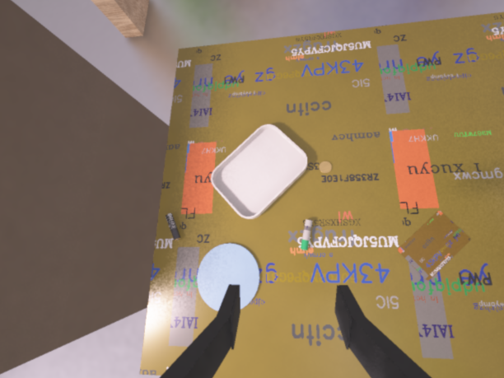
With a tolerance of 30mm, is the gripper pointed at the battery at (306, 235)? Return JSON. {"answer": false}
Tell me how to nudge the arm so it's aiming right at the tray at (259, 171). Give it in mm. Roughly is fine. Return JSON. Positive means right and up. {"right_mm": -35, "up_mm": 28}
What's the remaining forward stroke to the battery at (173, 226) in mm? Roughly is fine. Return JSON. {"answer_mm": 213}
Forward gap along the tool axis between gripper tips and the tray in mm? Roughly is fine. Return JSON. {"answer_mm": 245}
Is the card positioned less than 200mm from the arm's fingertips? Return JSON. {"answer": false}
